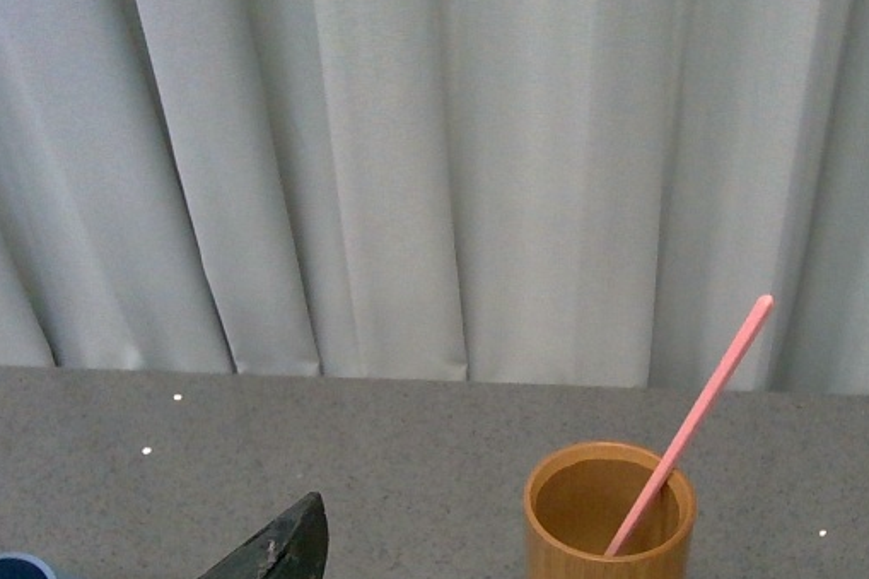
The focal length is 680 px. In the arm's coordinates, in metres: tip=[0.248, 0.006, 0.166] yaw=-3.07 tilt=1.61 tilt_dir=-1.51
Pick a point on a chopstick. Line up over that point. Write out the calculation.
Chopstick: at (692, 419)
Where the gripper would land: below the image
Gap right in the image ≈ 0.062 m
Gap up in the image ≈ 0.193 m
Image right, in the arm's axes = (cos(yaw), sin(yaw)) = (cos(-3.07), sin(-3.07)) = (-0.997, -0.072)
Image up, in the arm's axes = (-sin(yaw), cos(yaw)) = (0.072, -0.997)
Move = gap right × image right + gap up × image up = 0.062 × (-0.997, -0.072) + 0.193 × (0.072, -0.997) = (-0.048, -0.197) m
New position = tip + move = (0.248, 0.006) + (-0.048, -0.197) = (0.200, -0.191) m
Length of the move = √((-0.048)² + (-0.197)²) = 0.203 m
Already lined up (within 0.02 m)? 0.203 ≥ 0.02, so no
